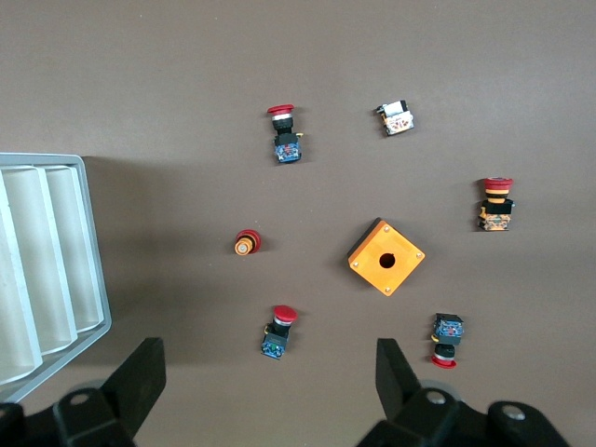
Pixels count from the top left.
Operator: Please tell me the depth of the spot at (20, 327) as seen from the camera. (Unit: centimetres) Digits only.
Robot: 43.6
Operator: distance camera the spot at (194, 246)
(Unit: centimetres) Digits only.
Robot: 56.5
Operator: Which lies at a shorter distance from the camera: the spot at (96, 411) or the spot at (210, 207)?
Robot: spot at (96, 411)
Operator: Kindly provide the distance between the spot at (194, 246) and the spot at (61, 237). (Unit: centimetres) Digits only.
Robot: 18.3
Operator: How much is the distance from the spot at (381, 184) to the spot at (20, 327)? (Unit: centimetres) Digits only.
Robot: 50.6
Operator: Determine whether the spot at (155, 424) is positioned at a distance of less than 32 cm from the camera. Answer yes or no.
Robot: no
Operator: what depth is the spot at (381, 184) at
(Unit: centimetres) Digits only.
Robot: 53.4
Operator: Measure the spot at (155, 424) to the spot at (96, 411), straight line. (Unit: centimetres) Digits only.
Robot: 63.5
